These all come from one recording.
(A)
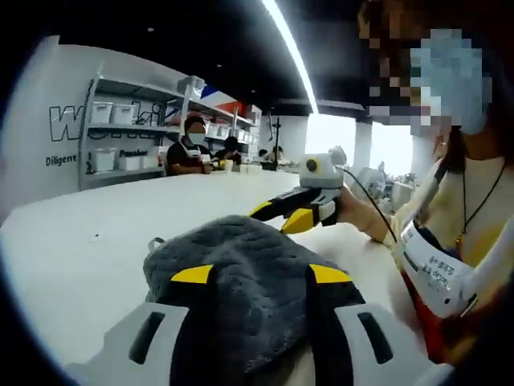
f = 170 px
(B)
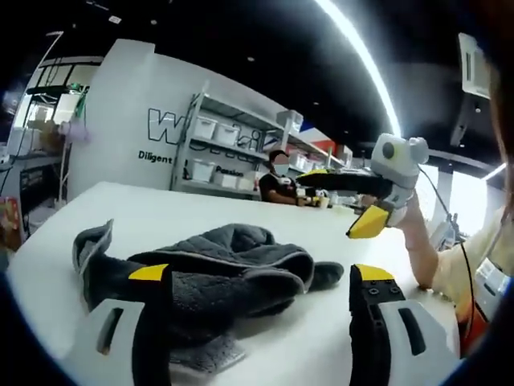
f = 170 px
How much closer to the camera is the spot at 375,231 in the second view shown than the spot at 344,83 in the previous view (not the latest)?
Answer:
3.07 meters
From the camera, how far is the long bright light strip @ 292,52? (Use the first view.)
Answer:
approx. 1.85 meters
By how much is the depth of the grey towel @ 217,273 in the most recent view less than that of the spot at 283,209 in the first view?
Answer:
0.15 meters
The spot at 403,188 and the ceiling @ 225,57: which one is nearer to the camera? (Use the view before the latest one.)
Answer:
the ceiling @ 225,57
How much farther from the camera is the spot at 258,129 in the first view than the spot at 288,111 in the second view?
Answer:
2.36 meters
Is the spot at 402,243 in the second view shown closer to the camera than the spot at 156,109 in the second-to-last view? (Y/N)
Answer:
Y
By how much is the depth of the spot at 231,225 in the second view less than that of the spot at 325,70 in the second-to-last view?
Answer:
2.56 meters
